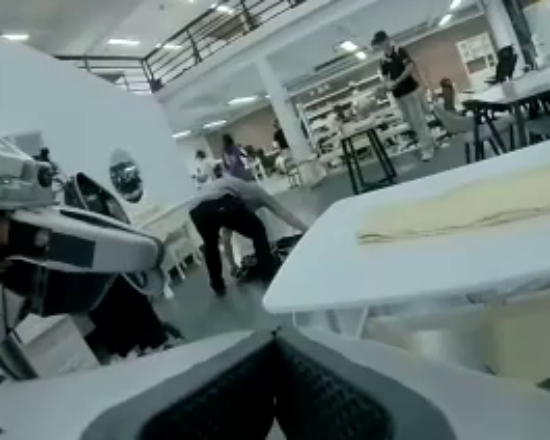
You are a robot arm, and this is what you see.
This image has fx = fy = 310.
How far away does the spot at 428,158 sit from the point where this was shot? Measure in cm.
382 cm
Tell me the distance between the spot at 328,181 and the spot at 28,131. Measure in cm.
417 cm
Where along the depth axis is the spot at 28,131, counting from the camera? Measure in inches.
88 in
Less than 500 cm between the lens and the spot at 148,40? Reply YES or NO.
NO
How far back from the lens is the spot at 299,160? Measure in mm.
5273 mm
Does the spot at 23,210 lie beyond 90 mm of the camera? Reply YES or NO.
YES
